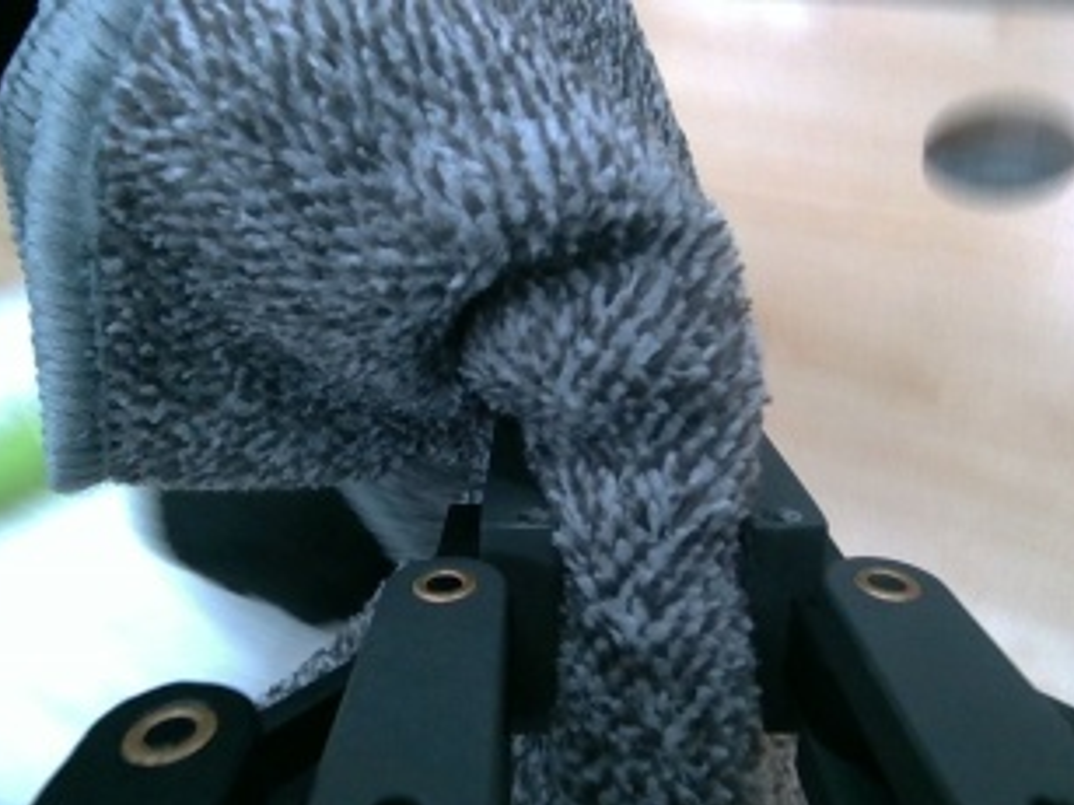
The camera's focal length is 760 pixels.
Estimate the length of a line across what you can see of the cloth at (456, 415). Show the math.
Actual span ≈ 8.3 cm
Edge pixels: (49, 460), (762, 383)
Apparent span = √((762 − 49)² + (460 − 383)²) = 717 px
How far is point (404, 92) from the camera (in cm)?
7.3
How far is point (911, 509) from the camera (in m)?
0.210
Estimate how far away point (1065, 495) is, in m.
0.200
